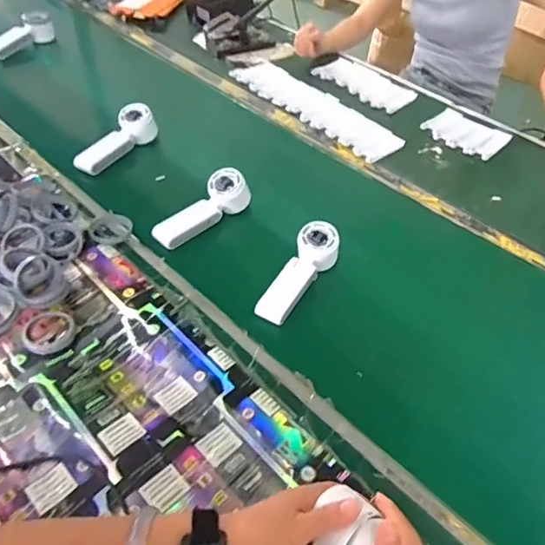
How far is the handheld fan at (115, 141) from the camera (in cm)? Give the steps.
Endpoints: (72, 164), (153, 114)
Real size ≈ 17.2 cm
Size in pixels = √((153 − 72)² + (164 − 114)²) = 95 px
Focal length ≈ 500 px
Depth = focal length × real size / size in pixels = 500 × 17.2 / 95 = 90.5 cm
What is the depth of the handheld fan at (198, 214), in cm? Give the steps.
Endpoints: (151, 235), (246, 181)
Real size ≈ 16.8 cm
Size in pixels = √((246 − 151)² + (235 − 181)²) = 109 px
Depth = focal length × real size / size in pixels = 500 × 16.8 / 109 = 77.1 cm
